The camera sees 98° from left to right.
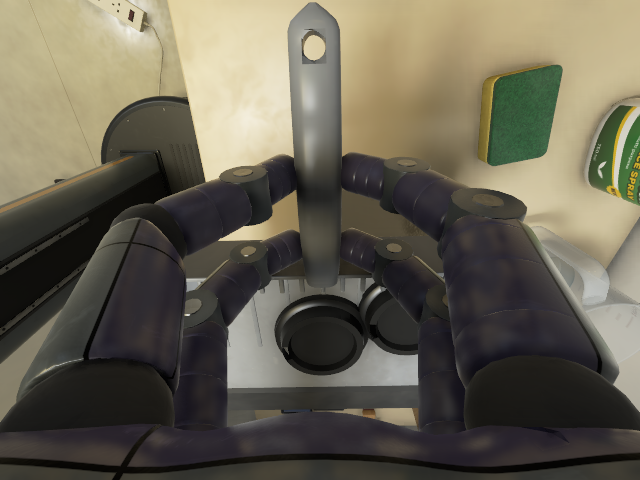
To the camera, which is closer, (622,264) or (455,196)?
(455,196)

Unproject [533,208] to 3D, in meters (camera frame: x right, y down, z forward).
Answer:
(0.303, -0.045, 0.393)

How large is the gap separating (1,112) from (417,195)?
1800 millimetres

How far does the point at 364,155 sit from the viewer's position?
0.13 metres

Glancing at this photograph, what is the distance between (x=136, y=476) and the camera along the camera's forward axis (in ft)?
0.10

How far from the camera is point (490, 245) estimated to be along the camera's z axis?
0.216 ft

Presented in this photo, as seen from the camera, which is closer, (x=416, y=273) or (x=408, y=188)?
(x=408, y=188)

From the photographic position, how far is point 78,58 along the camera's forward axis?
1.06 metres

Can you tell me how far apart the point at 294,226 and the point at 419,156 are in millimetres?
195

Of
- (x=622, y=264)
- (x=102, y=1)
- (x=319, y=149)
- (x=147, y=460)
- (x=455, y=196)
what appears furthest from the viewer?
(x=102, y=1)

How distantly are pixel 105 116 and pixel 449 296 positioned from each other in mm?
1534

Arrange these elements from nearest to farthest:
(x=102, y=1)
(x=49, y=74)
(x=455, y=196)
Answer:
(x=455, y=196)
(x=102, y=1)
(x=49, y=74)

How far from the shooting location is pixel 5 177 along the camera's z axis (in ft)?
4.26

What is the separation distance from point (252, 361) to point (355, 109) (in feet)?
0.98

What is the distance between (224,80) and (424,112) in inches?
9.28

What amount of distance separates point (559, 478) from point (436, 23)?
374 mm

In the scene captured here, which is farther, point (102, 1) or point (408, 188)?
point (102, 1)

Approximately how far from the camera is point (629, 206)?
1.284 feet

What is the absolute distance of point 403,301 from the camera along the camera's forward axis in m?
0.12

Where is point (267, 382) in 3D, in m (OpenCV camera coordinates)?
(-0.053, 0.145, 0.282)

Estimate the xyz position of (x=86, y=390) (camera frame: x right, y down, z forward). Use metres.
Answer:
(-0.034, 0.022, 0.040)

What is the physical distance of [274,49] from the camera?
30.0 cm

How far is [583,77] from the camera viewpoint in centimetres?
31.3
